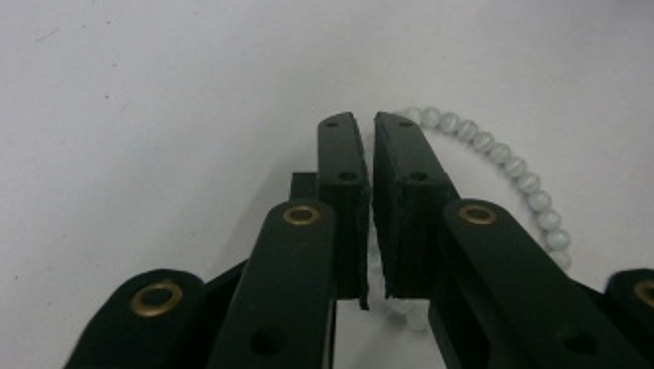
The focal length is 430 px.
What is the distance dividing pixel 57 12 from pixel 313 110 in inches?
3.61

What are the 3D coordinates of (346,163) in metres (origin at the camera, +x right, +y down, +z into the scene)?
(0.004, -0.004, 0.089)

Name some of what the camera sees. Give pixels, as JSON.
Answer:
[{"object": "bracelet", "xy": [517, 173]}]

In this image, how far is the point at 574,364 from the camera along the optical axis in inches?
1.93

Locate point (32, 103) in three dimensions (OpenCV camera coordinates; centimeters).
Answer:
(-9.0, -2.5, 13.1)

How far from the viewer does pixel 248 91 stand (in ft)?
0.433

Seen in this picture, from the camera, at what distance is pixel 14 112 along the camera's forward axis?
130mm

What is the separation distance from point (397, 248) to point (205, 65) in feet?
0.288

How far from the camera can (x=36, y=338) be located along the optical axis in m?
0.113

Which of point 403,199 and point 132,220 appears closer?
point 403,199

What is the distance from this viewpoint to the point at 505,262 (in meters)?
0.065

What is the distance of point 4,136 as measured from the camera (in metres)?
0.128

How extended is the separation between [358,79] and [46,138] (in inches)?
3.78

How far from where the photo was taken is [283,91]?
132mm

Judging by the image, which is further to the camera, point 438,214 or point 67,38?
point 67,38

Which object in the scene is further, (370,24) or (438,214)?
(370,24)

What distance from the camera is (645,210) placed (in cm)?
12.3

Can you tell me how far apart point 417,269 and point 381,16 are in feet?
0.296
